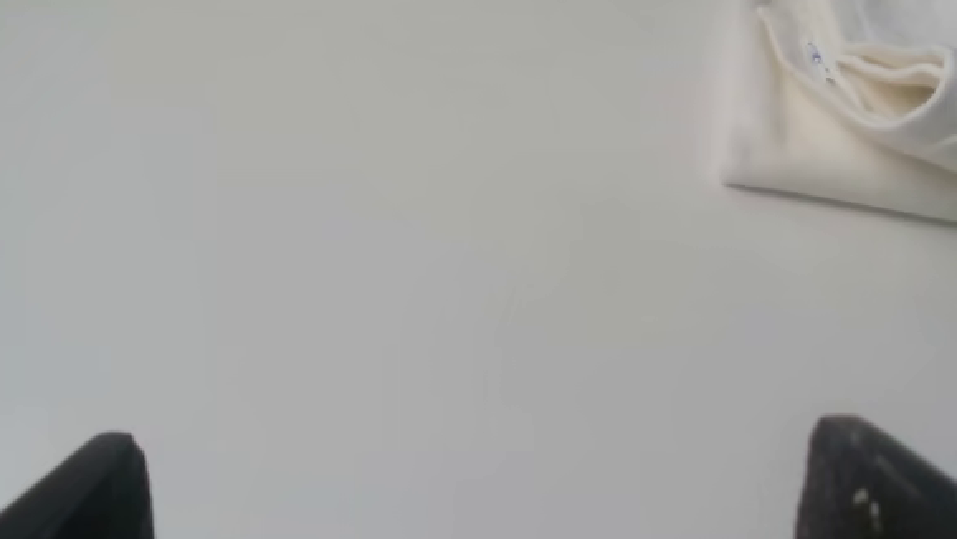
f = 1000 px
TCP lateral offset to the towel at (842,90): right: 0.178 meters
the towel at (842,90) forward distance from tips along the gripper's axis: 0.332 meters
